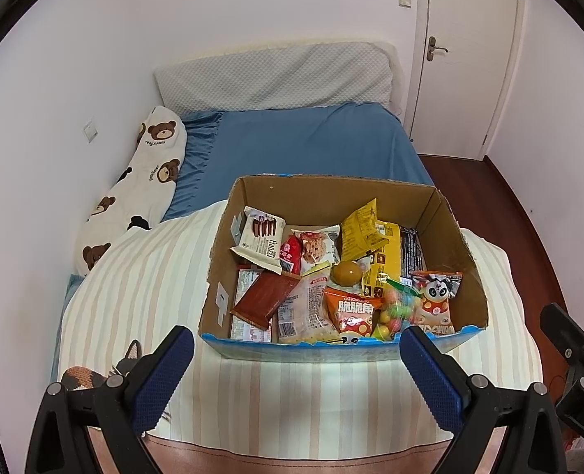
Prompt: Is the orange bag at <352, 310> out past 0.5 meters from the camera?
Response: No.

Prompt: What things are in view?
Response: An open cardboard box of colorful packages, a bed with blue bedding, a bear-patterned cloth, a white door and black gripper jaws are in view.

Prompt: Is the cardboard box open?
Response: Yes, the cardboard box is open.

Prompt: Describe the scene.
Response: An open cardboard box filled with assorted colorful packages sits on a striped, light-colored cover on a bed. Blue bedding and a white headboard lie behind it, with a white door at the back right. Black gripper parts reach in from the bottom corners.

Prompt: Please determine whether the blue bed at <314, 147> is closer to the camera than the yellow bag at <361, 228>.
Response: No.

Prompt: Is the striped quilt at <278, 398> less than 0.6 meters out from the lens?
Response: Yes.

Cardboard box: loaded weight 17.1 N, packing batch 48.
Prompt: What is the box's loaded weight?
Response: 17.1 N

